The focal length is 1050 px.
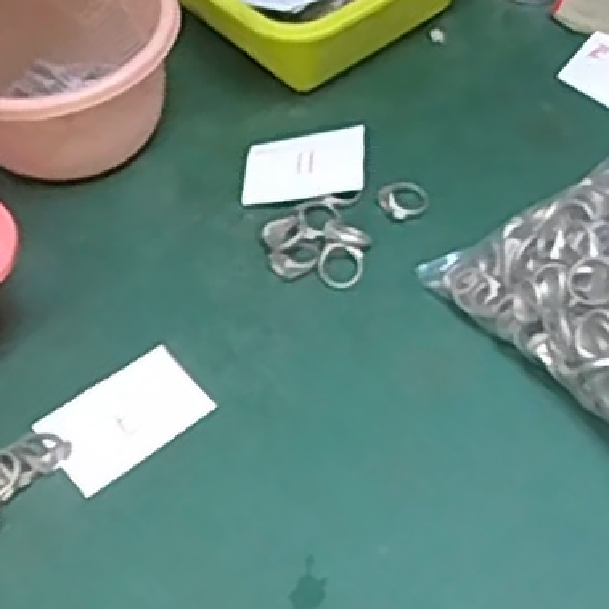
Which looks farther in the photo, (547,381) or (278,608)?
(547,381)

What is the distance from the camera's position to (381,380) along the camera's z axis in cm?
55.2

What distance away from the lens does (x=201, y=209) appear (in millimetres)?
629

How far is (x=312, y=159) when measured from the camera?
0.635 metres

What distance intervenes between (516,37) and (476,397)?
0.961 ft

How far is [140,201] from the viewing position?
640 mm

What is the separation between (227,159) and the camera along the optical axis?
2.158 feet

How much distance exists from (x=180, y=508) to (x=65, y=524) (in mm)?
53

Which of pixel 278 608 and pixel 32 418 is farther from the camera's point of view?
pixel 32 418

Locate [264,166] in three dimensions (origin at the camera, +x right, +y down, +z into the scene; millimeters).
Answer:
(-23, -83, 637)

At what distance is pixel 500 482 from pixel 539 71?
0.311 meters

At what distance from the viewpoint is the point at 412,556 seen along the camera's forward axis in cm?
49.2

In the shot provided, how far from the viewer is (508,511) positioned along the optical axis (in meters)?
0.497

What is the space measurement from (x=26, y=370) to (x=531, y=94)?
0.355m

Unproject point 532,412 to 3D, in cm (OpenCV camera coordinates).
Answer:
(11.5, 5.4, 52.2)

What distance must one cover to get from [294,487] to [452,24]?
358mm

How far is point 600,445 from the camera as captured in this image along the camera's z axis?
0.505m

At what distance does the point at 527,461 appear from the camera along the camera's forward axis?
19.98 inches

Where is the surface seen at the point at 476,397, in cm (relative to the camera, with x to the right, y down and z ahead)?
(8.8, 4.8, 53.3)

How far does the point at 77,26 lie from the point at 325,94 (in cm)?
15.9
